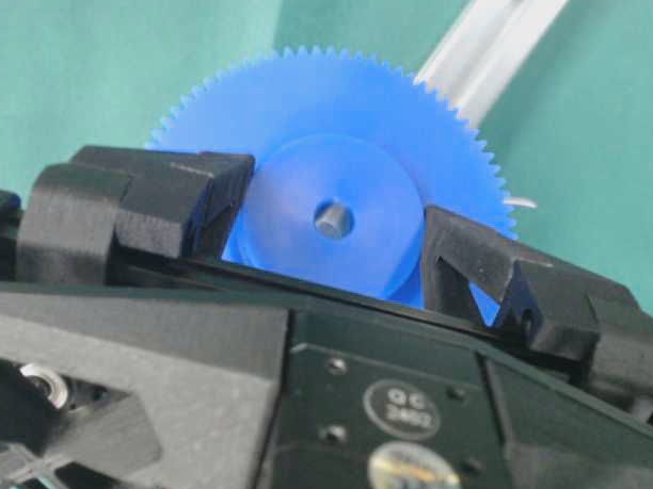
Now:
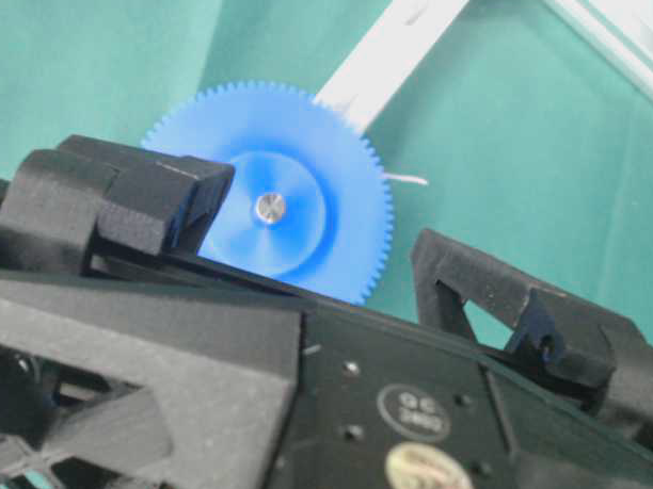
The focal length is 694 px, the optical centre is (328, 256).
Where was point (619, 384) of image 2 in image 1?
moved
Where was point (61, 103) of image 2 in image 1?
[85, 96]
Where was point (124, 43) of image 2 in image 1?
[161, 17]
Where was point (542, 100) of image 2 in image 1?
out of view
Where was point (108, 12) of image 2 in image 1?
out of view
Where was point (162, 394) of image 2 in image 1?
moved
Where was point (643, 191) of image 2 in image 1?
out of view
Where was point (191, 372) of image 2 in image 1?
moved
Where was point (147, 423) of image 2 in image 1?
moved
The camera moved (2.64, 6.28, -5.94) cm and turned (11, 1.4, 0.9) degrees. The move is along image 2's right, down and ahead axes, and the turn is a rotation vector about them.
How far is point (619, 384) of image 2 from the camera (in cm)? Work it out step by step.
In image 1: it moved, so can't triangulate
Estimated depth ≈ 12.3 cm
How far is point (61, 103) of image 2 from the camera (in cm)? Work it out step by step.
In image 1: (85, 96)
Lens distortion: small
With the camera's turn undone = (85, 96) rotated by (-11, -1.4, -0.9) degrees = (71, 235)
Shift in y = 235 - 103 = 132 px
Pixels from centre = 235 - 256 = -21 px
Depth = (focal length × move down - pixels from centre × move ahead) / shift = (694 × 6.28 - (-21) × (-5.94)) / 132 = (4358.32 - 124.74) / 132 = 4233.58 / 132 = 32.1 cm
